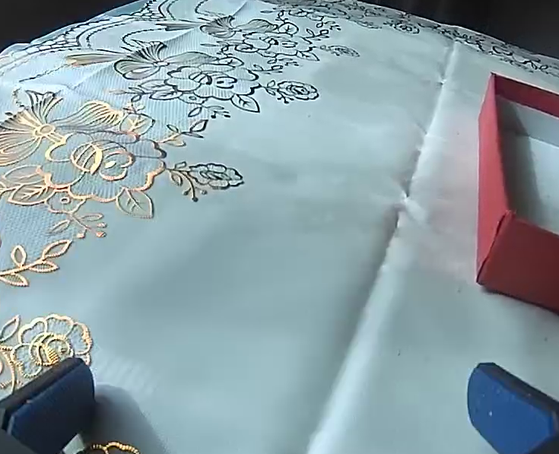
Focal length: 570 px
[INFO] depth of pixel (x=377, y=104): 14 inches.
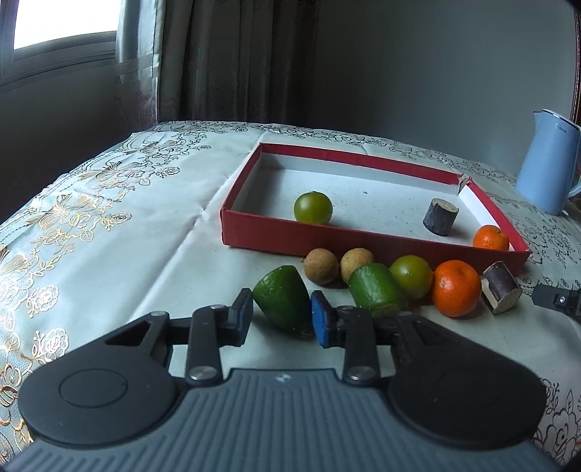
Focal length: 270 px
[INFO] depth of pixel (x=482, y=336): 6 inches.
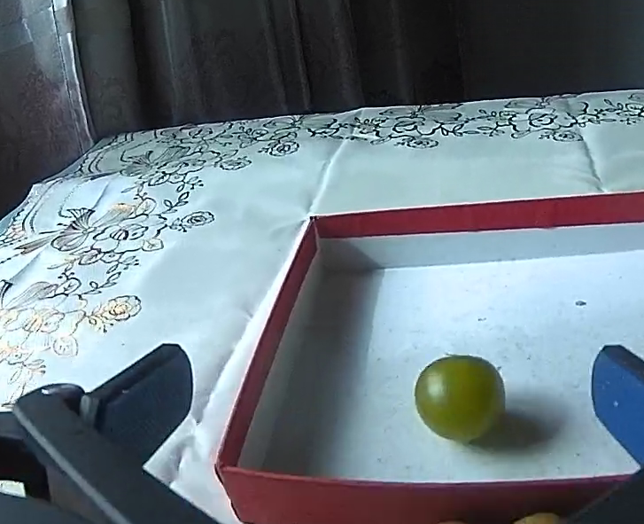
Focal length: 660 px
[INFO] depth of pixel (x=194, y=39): 29 inches.
